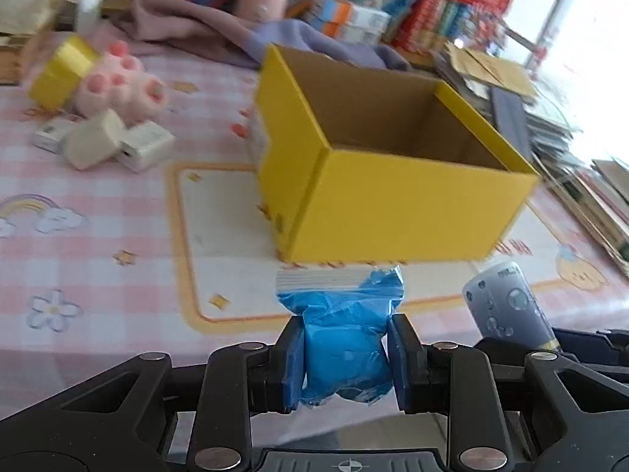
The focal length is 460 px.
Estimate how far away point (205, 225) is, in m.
0.391
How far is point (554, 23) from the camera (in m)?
0.916
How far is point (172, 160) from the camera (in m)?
0.445
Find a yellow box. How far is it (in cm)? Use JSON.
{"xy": [376, 166], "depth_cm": 34.7}
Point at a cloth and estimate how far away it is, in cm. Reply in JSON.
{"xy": [204, 31], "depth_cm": 63.9}
